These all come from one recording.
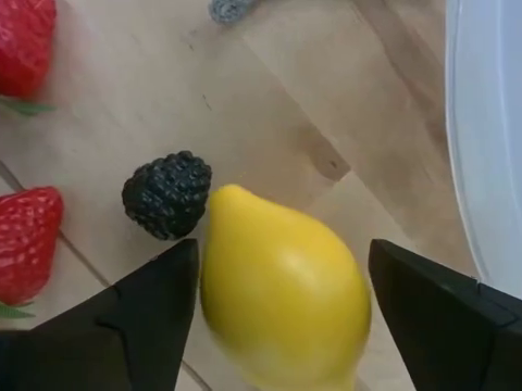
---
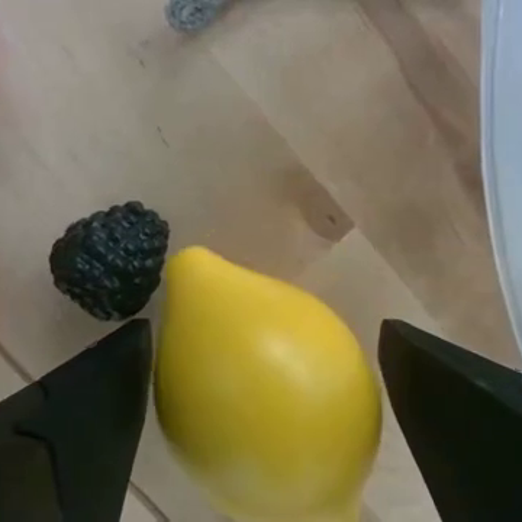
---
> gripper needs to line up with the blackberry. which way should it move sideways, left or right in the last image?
left
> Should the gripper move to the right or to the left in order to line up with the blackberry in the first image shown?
left
